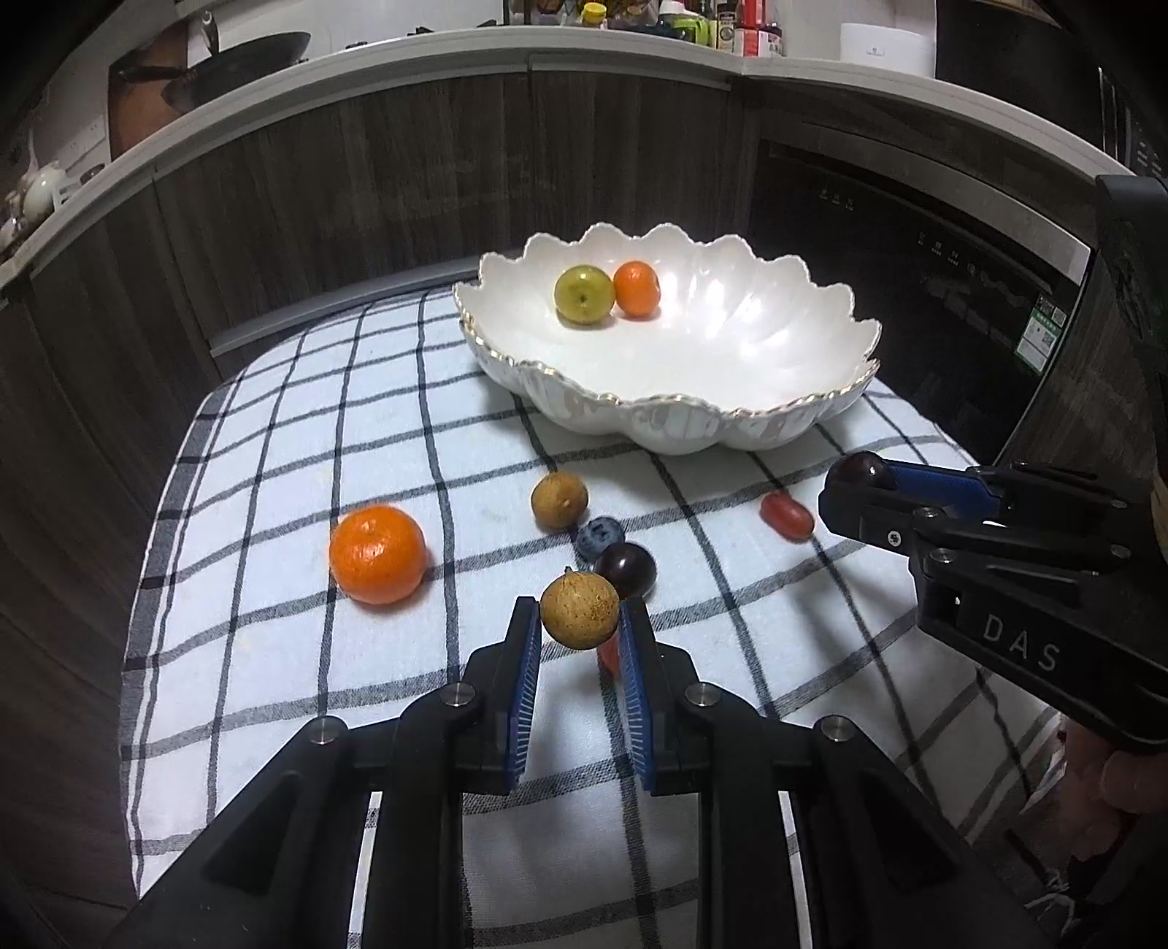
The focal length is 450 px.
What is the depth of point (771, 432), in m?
0.195
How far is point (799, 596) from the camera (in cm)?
18.4
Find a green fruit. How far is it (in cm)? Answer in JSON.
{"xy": [585, 294], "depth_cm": 31.3}
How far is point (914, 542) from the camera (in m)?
0.092
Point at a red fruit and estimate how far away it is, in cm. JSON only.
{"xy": [780, 509], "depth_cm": 20.6}
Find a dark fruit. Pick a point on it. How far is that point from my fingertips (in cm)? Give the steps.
Where the fingertips would meet: pixel (577, 614), depth ≈ 13.1 cm
Dark fruit: pixel (626, 565), depth ≈ 17.6 cm
Forward = object depth − fingertip depth = 17.6 − 13.1 = 4.5 cm
Right of the fingertips ≈ 1.9 cm
Down from the fingertips ≈ -0.8 cm
Distance = √(forward² + right² + down²) = √(4.5² + 1.9² + (-0.8)²) = 4.9 cm
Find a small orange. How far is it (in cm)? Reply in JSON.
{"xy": [379, 555], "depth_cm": 16.8}
